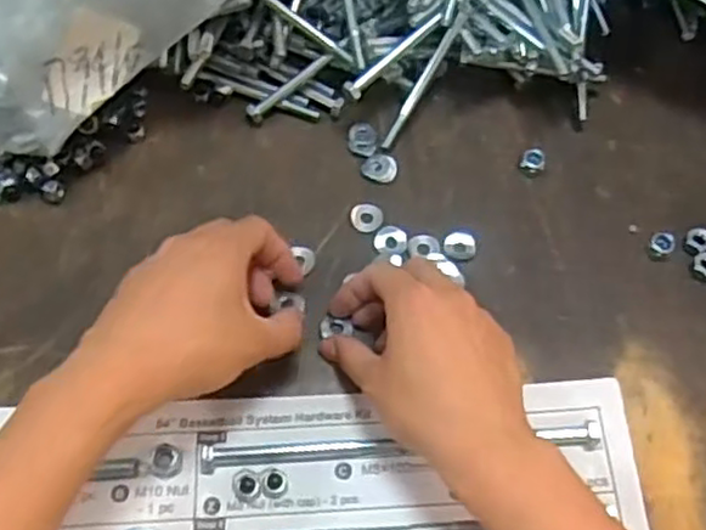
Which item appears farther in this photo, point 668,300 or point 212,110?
point 212,110

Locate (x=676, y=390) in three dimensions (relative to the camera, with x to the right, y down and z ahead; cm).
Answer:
(18.8, 7.3, 46.3)

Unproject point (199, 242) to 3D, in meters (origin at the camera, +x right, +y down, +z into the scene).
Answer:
(-0.077, -0.011, 0.404)

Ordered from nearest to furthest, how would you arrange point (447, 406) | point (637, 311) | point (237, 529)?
point (447, 406) < point (237, 529) < point (637, 311)

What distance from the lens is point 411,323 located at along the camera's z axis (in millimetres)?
399

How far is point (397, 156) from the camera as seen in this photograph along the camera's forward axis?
53.0 centimetres

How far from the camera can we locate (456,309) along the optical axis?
40.1 cm

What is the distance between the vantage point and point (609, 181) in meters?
0.527

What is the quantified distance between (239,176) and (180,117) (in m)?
0.063

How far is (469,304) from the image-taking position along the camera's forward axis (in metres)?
0.409

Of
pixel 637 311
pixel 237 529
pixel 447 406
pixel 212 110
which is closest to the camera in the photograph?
pixel 447 406

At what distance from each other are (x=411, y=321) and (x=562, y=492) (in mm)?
107

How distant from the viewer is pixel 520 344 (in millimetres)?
472

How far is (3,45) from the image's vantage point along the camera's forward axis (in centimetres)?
45.8

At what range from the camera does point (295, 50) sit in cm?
54.9

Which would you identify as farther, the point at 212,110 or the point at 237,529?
the point at 212,110

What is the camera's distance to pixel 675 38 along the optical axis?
1.911 feet

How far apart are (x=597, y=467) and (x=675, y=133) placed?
249 millimetres

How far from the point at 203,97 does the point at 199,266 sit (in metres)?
0.190

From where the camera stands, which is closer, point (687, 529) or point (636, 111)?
point (687, 529)

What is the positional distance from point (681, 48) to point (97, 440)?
483mm

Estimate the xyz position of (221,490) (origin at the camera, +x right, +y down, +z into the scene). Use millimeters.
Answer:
(-69, 118, 424)

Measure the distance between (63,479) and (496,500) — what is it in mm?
183
